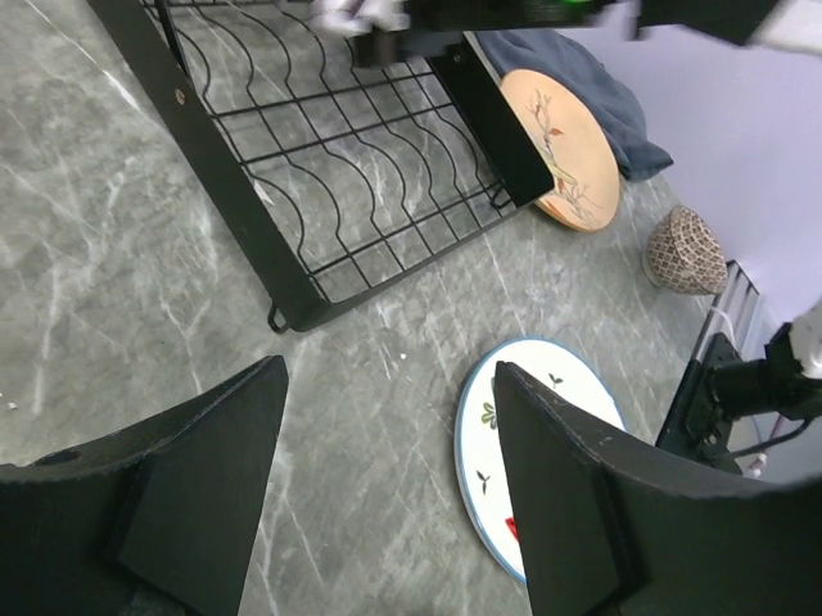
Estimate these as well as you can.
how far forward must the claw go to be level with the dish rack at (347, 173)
I'd say 27.4cm.
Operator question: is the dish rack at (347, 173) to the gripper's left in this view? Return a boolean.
True
